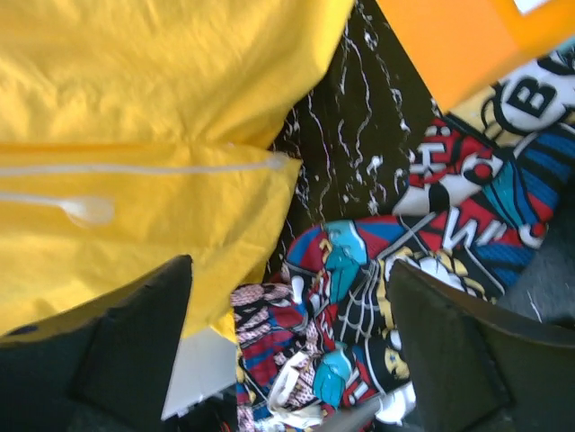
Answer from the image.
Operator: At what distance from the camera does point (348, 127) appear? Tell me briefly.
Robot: The range from the camera to point (348, 127) is 39 centimetres.
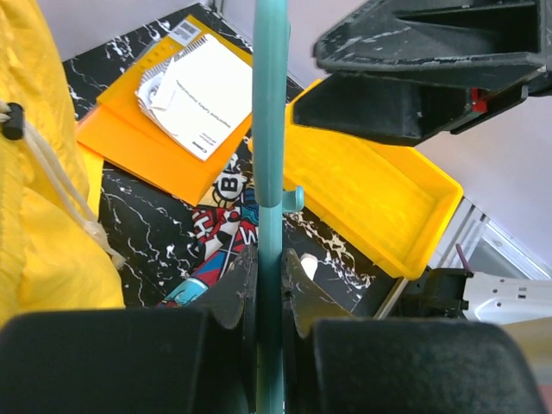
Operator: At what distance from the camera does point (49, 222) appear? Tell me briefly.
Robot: The range from the camera to point (49, 222) is 18 centimetres.
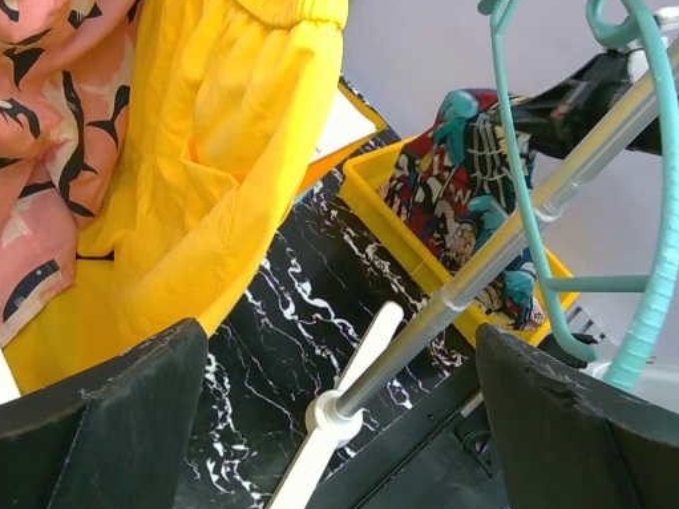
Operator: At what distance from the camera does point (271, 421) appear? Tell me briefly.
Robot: The range from the camera to point (271, 421) is 54 centimetres.
